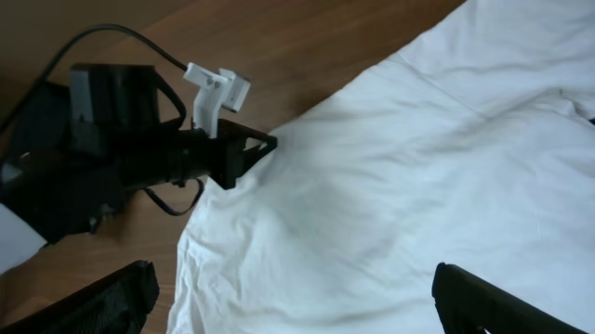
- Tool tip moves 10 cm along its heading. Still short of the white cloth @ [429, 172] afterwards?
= Yes
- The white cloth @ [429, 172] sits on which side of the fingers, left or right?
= right
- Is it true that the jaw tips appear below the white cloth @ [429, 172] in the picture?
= Yes
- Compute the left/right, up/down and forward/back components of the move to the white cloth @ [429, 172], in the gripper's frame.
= 14.9 cm to the right / 7.5 cm down / 23.3 cm forward
